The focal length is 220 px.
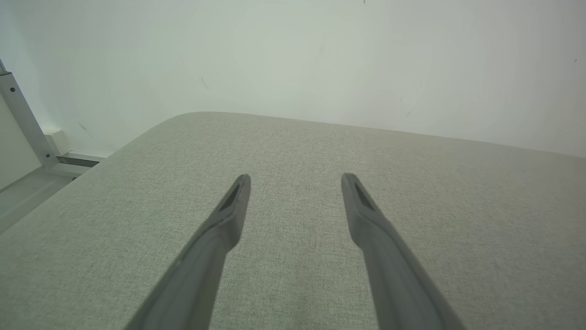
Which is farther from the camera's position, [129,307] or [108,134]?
[108,134]

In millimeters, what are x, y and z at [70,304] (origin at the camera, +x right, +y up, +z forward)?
(-174, -101, 161)

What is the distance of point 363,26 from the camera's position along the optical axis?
0.523 meters

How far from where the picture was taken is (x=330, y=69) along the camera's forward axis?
0.579 meters

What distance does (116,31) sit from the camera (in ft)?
1.834

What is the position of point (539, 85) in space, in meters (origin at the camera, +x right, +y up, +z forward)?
(0.650, 0.235, 0.545)

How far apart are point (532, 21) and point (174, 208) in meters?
0.834

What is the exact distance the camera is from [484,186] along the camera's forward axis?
295 millimetres

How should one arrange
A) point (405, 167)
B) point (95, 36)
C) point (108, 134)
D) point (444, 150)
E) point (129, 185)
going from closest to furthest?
point (129, 185) < point (405, 167) < point (444, 150) < point (95, 36) < point (108, 134)

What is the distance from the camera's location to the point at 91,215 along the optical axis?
0.230 m

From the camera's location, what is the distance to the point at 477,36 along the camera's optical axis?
1.664ft

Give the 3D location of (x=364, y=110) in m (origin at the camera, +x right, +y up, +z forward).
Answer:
(0.200, 0.182, 0.628)

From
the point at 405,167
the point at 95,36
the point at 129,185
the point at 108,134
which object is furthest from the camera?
the point at 108,134

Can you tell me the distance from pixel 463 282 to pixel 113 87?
899 mm

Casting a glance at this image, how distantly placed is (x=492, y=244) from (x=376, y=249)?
236 mm

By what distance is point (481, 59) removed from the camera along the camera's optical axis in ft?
1.745

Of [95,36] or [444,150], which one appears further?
[95,36]

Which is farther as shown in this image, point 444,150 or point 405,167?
point 444,150

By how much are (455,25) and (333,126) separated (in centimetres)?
39.6

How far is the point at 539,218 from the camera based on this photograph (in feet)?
0.823

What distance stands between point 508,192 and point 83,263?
1.617ft

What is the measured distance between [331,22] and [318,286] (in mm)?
576

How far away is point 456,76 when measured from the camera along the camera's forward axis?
55.8 centimetres
